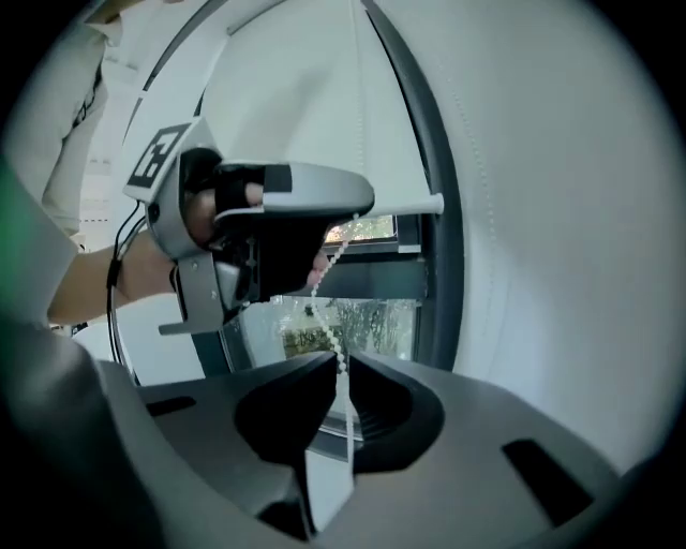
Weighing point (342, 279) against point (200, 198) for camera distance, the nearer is point (200, 198).
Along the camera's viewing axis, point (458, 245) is 17.1 centimetres out.
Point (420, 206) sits 17.4 centimetres from the camera.
